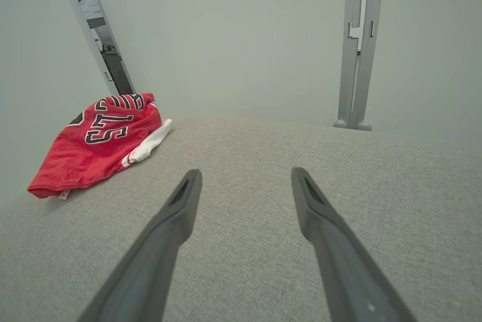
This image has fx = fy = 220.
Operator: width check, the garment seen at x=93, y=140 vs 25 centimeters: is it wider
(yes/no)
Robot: No
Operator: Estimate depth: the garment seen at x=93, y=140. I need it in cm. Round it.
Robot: Somewhere near 37 centimeters.
